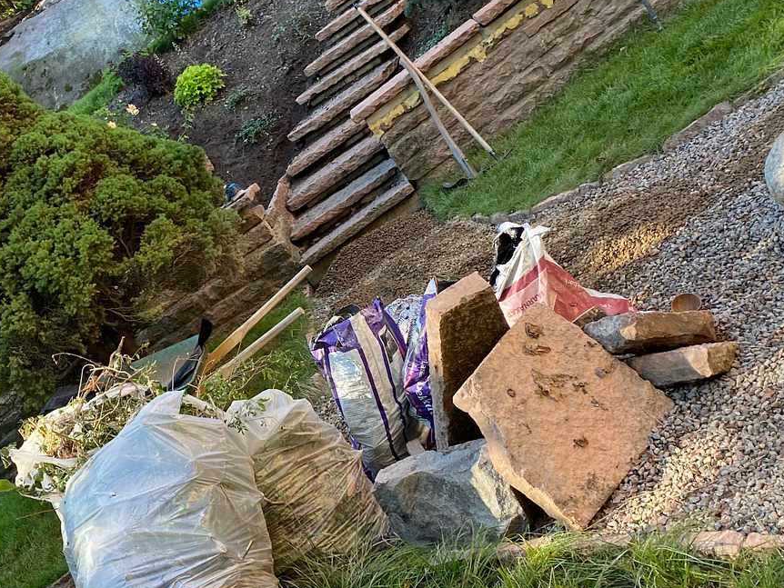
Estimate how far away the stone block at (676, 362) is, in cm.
271.3
